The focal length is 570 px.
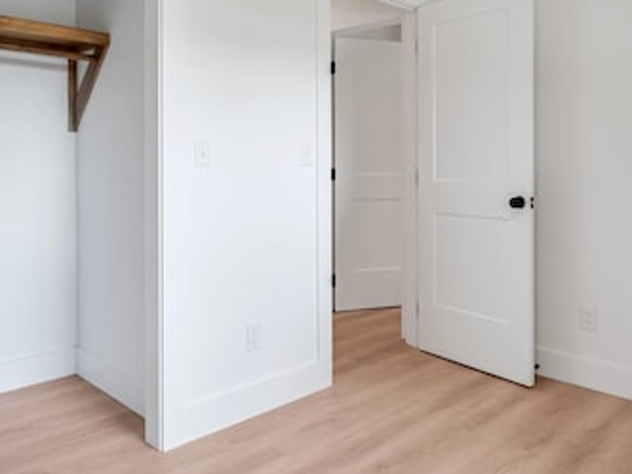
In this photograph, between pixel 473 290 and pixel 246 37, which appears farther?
pixel 473 290

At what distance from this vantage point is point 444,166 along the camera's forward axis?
320 cm

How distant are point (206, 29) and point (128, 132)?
0.63 metres

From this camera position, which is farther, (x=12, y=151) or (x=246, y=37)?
(x=12, y=151)

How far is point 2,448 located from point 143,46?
171cm

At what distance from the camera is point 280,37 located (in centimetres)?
263

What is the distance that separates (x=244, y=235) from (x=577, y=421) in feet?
5.56

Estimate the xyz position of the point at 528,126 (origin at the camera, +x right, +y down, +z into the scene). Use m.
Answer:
(1.08, -0.56, 2.75)

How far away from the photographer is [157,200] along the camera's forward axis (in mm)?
2327

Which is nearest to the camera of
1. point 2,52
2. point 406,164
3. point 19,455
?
point 19,455

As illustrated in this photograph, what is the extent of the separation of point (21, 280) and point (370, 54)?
284 cm

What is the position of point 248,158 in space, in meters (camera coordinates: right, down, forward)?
(-0.29, -0.35, 2.57)

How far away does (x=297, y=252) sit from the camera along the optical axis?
9.19 ft

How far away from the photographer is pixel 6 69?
2920 mm

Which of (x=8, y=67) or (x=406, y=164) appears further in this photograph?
(x=406, y=164)

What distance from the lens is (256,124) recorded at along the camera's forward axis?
8.47 ft

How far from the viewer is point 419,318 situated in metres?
3.45

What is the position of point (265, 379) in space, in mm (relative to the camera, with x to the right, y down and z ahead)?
(-218, 650, 2695)

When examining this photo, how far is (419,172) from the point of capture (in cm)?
336

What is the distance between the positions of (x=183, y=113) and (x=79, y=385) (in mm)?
1612

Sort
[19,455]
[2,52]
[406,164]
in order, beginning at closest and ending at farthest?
[19,455] → [2,52] → [406,164]

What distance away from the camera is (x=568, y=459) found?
2.14 metres

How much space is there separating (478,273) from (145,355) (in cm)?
172
